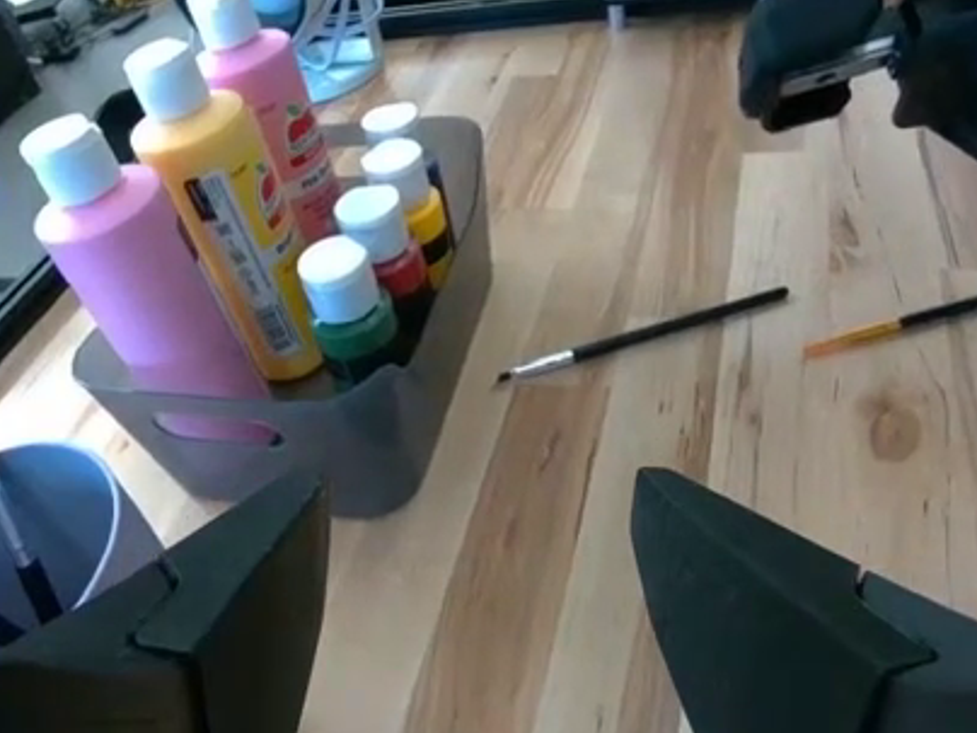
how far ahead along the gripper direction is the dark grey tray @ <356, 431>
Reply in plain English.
Along where the gripper points, the separation between its tips and the dark grey tray @ <356, 431> is 0.168 m.
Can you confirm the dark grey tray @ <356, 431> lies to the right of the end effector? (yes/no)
no
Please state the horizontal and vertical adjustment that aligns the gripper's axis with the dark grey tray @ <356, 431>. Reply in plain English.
The alignment correction needed for the dark grey tray @ <356, 431> in the gripper's own frame is 0.030 m left and 0.062 m down.
